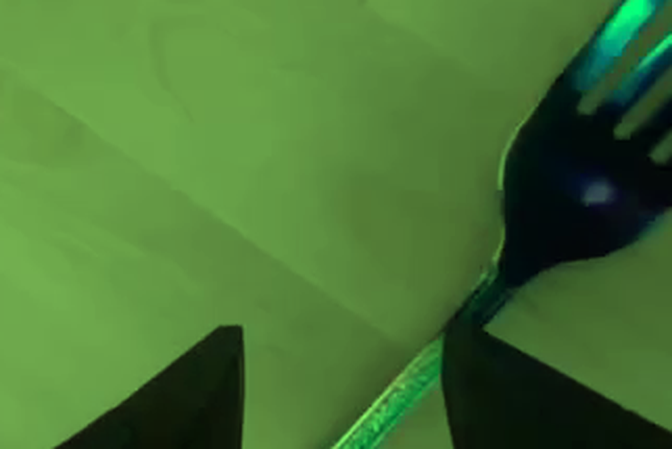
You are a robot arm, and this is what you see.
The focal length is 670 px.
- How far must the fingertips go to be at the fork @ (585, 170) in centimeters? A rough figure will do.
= 5
